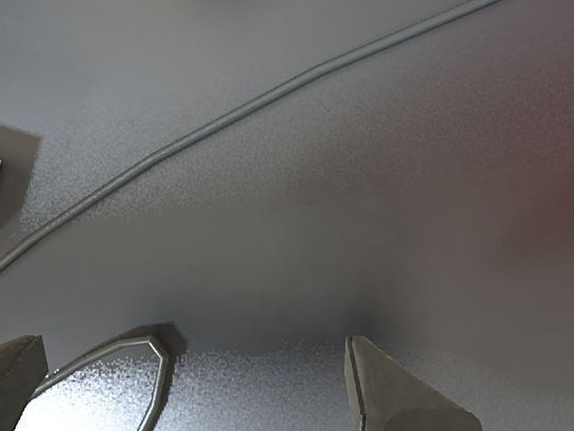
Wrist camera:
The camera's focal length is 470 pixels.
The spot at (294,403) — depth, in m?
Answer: 0.153 m
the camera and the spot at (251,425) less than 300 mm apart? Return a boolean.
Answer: true
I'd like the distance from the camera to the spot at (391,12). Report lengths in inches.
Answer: 5.9 in
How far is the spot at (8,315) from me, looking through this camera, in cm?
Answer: 16.8 cm
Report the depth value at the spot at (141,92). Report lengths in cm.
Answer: 16.3 cm
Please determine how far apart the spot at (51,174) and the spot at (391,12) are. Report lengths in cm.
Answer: 12.8 cm
